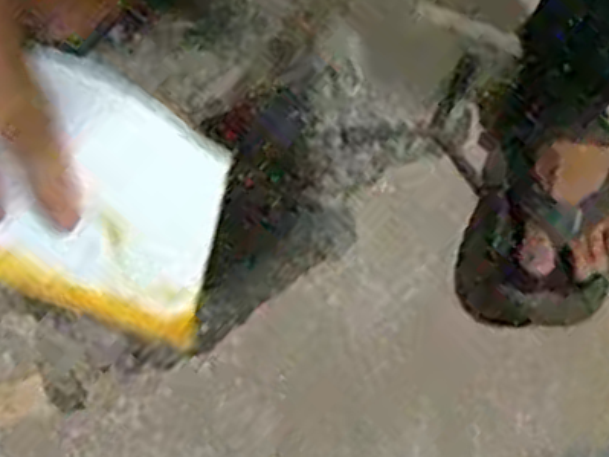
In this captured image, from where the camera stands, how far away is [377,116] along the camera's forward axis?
0.970 m

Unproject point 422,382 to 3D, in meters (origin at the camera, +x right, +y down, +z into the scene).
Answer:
(0.102, 0.133, 0.917)

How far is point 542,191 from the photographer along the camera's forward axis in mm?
874

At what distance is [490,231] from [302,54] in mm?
258

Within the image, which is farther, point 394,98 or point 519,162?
point 394,98

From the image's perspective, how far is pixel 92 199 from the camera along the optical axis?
0.381 metres

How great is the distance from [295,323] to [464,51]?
299mm

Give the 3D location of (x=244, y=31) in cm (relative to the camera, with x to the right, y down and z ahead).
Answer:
(-5.6, -18.7, 100.1)

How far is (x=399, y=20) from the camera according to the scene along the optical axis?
3.288ft

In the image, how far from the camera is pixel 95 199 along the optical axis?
381 mm

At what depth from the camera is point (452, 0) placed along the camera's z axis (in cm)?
100.7

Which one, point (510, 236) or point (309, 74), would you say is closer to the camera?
point (510, 236)

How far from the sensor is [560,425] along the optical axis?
0.908 meters

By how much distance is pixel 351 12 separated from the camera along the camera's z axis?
1007 millimetres

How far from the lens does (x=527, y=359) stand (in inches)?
36.42

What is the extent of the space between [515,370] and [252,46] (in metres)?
0.383

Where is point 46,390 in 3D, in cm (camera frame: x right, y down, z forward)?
(-21.5, 13.4, 88.5)

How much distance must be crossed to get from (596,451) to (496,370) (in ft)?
0.347

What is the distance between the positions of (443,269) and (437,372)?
0.090 m

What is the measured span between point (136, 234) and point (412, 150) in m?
0.596
